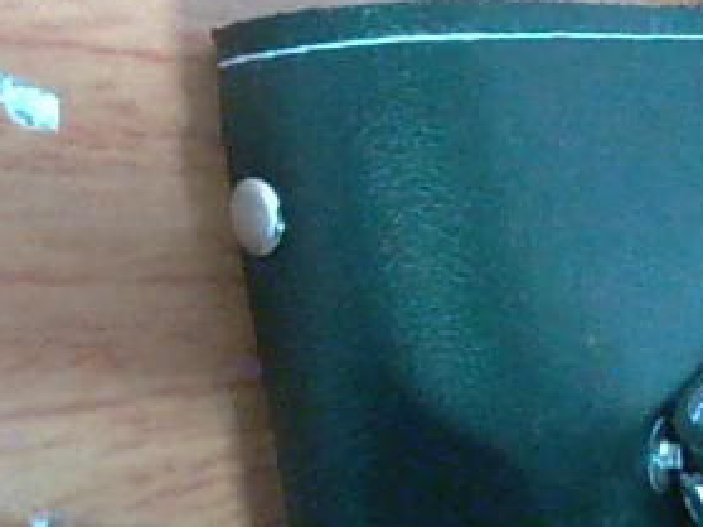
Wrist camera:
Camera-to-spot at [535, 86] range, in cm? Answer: 9.5
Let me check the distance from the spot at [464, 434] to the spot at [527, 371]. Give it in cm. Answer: 1.0
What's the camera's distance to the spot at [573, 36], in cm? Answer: 9.8
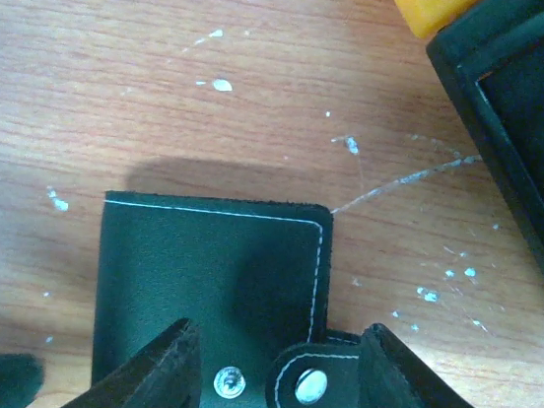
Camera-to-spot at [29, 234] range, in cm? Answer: 14.3
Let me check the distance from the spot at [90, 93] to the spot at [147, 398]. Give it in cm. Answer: 11.5
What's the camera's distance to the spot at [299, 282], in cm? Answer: 11.1
